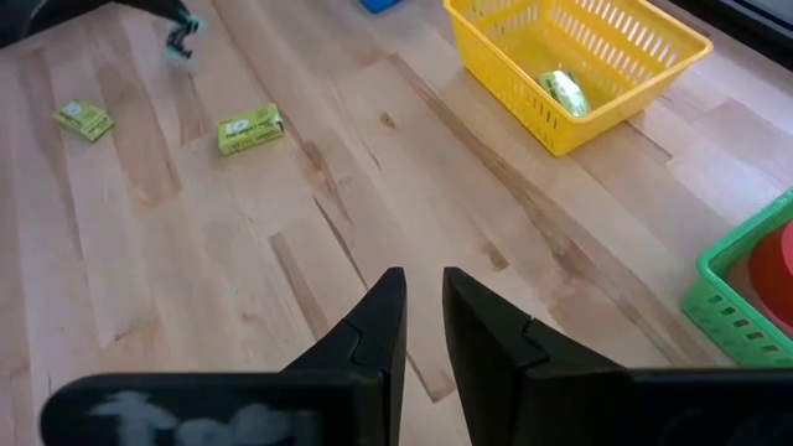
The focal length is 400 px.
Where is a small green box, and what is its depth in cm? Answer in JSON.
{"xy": [249, 129], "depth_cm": 32.9}
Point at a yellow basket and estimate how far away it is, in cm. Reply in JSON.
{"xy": [615, 41], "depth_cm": 30.8}
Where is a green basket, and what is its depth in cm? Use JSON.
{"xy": [727, 317], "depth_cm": 19.7}
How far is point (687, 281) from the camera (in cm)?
24.2
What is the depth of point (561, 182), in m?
0.285
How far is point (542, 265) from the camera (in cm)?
25.8
